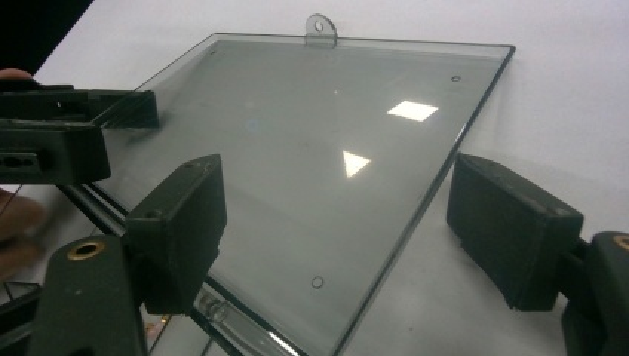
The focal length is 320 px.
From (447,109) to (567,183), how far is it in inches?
1.84

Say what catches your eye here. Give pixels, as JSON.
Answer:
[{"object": "clear lid", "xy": [312, 162]}]

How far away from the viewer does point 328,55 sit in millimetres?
167

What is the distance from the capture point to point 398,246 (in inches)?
4.33

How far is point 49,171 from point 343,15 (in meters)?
0.156

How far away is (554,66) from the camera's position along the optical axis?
0.112 metres

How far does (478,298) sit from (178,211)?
0.280 ft

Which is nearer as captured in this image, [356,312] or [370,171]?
[356,312]

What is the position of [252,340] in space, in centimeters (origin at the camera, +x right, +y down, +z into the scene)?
(-1.4, 3.6, 7.2)

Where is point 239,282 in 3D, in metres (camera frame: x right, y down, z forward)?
(-0.030, 0.042, 0.128)

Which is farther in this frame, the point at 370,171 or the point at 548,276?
the point at 370,171

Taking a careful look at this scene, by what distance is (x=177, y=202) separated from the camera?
6.9 centimetres

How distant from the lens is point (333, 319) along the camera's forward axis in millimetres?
108

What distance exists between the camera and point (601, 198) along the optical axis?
9.1cm

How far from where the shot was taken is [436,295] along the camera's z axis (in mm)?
98

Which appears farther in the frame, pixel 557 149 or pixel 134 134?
pixel 134 134

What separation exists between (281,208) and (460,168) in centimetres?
7.5

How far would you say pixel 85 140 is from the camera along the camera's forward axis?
0.418 feet
